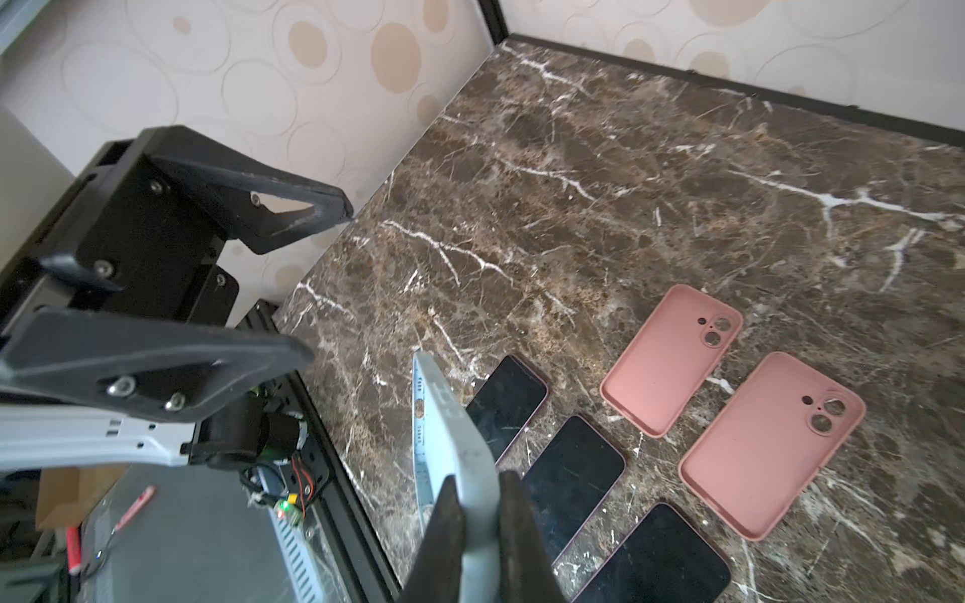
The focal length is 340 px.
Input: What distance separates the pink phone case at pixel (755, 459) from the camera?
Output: 0.302 meters.
